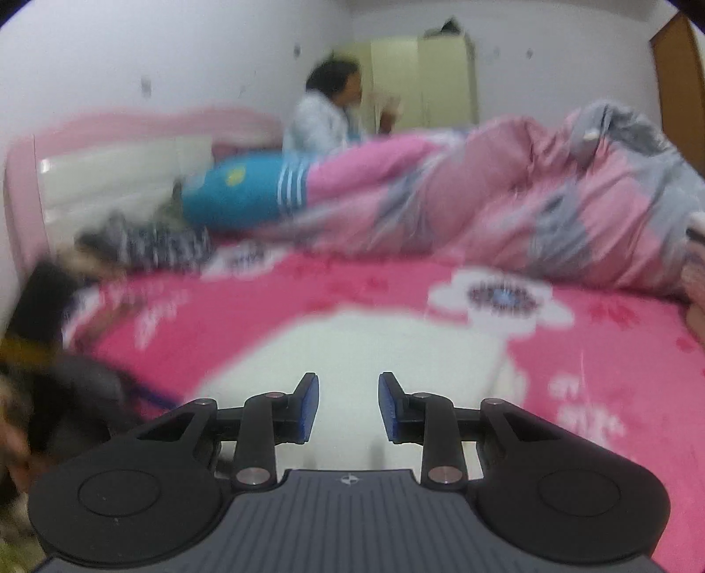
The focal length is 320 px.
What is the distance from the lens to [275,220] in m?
0.81

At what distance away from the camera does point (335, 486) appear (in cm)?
5.3

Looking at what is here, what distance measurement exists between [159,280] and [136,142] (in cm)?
85.1

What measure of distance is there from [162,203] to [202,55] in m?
0.88

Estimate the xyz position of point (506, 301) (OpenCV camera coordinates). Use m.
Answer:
(0.241, -0.002, 0.465)

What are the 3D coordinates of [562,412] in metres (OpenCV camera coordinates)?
(0.189, 0.097, 0.235)

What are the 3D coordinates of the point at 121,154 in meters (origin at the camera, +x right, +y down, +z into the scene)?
(-0.888, -0.577, 0.963)

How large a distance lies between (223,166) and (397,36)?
94.64 inches

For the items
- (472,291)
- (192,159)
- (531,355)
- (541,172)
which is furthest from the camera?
(192,159)

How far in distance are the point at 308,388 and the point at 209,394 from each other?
0.469ft

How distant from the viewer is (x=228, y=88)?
4.548ft

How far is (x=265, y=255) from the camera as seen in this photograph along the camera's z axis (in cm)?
75.0

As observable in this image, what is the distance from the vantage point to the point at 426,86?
189.3 centimetres

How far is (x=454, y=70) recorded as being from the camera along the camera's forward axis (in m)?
1.76

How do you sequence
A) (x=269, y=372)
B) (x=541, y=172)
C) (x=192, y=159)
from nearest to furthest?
(x=269, y=372) → (x=541, y=172) → (x=192, y=159)

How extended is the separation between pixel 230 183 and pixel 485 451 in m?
0.90

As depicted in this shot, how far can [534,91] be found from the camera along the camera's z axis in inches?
73.12

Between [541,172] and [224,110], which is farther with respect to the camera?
[224,110]

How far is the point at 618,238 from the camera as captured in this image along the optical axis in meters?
0.44

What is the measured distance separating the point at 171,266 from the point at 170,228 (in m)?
0.16

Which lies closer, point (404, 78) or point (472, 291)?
point (472, 291)

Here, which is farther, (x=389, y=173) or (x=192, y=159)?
(x=192, y=159)

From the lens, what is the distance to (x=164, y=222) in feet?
2.75
